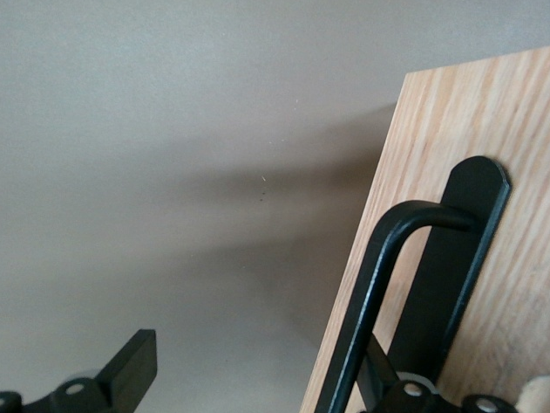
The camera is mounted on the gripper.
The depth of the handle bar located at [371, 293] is 12.1 cm.
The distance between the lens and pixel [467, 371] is 13.0 cm.
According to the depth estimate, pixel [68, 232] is 34.6 cm from the camera.
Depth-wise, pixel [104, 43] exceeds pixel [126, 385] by 18.9 cm.
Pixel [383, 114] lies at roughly 36.8 cm from the camera.
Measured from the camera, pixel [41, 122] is 31.6 cm away.
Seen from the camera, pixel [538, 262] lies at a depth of 11.4 cm.
